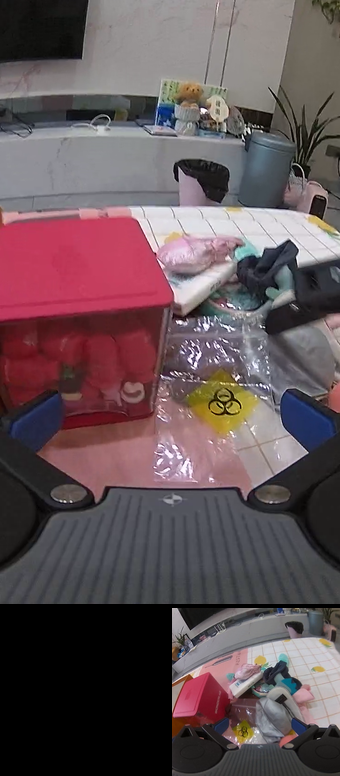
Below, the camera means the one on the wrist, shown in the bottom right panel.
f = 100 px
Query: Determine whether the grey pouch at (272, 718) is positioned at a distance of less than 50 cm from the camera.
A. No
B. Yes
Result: B. Yes
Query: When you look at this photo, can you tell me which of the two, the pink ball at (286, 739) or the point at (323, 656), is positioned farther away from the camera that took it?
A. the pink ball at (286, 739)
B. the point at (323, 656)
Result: B. the point at (323, 656)
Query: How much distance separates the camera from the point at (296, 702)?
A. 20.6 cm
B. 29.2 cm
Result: A. 20.6 cm
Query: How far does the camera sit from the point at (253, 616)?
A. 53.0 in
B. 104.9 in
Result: A. 53.0 in
